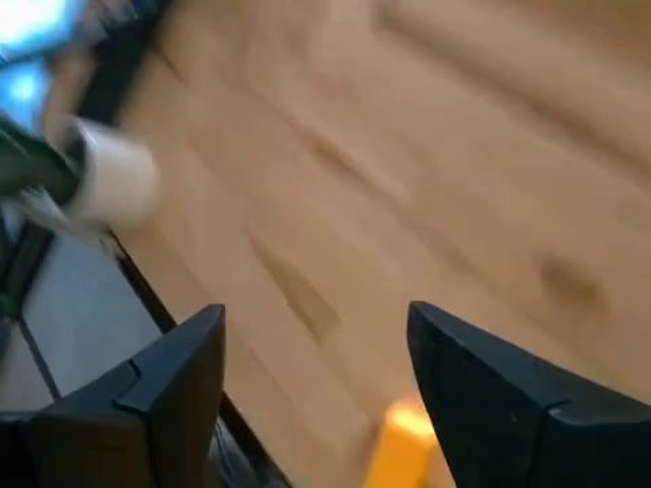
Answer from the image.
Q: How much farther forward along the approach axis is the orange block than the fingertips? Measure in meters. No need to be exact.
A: 0.12 metres.
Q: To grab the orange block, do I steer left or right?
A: Right.
